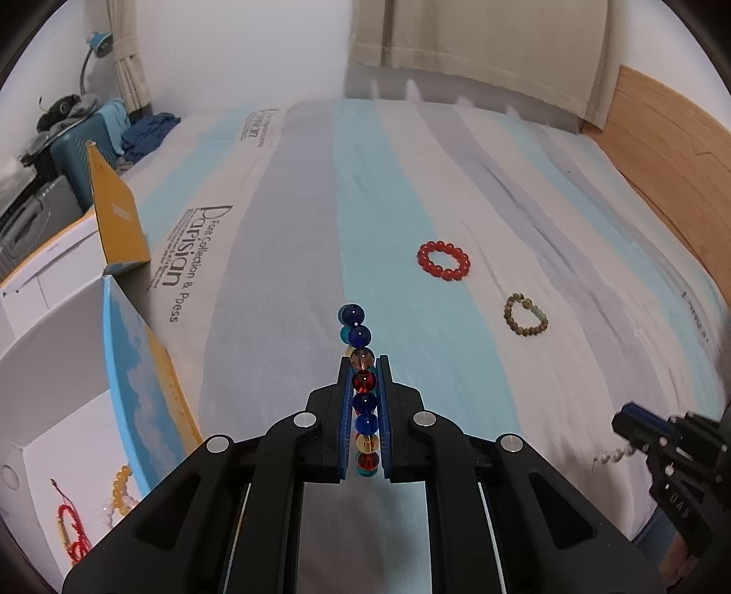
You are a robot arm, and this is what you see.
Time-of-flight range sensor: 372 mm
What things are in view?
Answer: Bead bracelets, striped bed, open box, grippers, curtain, suitcases
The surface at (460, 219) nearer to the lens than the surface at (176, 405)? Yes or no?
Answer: no
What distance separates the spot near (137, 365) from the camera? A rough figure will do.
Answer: 14 cm
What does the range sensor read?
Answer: 372 mm
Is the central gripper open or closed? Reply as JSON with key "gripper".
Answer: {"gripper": "closed"}
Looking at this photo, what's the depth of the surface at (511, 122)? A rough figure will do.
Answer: 84 cm
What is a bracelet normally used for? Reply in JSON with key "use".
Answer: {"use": "worn on the wrist as jewellery"}
